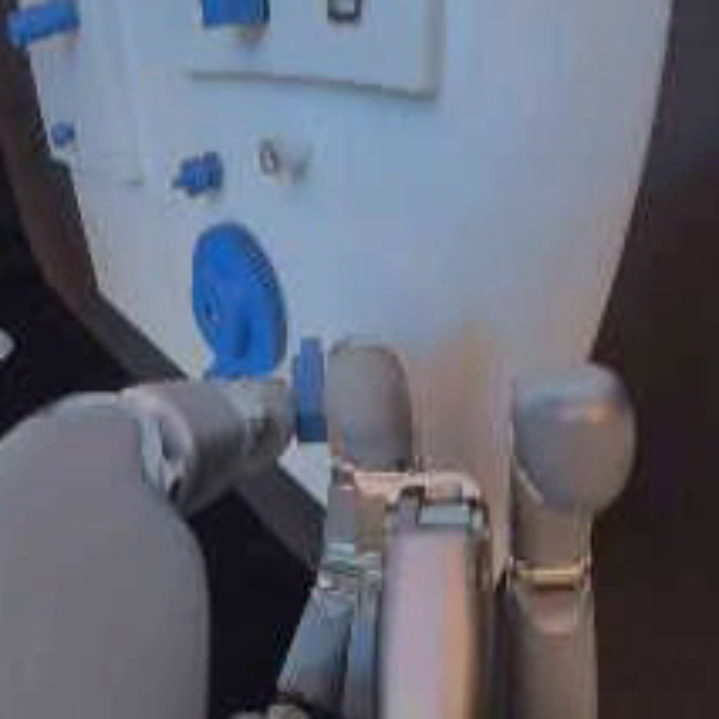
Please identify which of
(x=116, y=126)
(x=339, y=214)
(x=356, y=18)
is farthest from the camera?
(x=116, y=126)

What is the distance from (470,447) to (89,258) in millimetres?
364

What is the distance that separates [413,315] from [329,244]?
0.127 ft

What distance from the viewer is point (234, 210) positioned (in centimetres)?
19.8

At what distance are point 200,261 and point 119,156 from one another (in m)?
0.090

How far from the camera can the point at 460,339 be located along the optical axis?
0.147m

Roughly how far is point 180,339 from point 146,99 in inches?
5.17

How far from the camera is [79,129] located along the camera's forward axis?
0.254 metres

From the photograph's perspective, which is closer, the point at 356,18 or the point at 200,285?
the point at 356,18

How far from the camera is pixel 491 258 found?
0.130 metres

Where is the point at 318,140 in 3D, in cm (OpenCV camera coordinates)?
(-1.2, -6.1, 15.3)

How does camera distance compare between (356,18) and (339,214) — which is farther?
(339,214)

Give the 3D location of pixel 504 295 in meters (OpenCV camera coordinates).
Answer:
(0.042, -0.015, 0.131)

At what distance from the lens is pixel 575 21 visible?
91 millimetres

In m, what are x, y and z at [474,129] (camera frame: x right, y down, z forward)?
(0.032, -0.049, 0.118)

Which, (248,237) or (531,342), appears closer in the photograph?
(531,342)

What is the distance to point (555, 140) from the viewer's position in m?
0.106

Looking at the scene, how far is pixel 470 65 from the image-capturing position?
0.111 metres

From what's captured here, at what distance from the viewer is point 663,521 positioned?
11.9 cm

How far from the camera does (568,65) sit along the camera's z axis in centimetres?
9.6

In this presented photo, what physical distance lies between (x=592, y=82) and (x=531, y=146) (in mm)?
20

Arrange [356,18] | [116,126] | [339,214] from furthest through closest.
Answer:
[116,126] > [339,214] > [356,18]
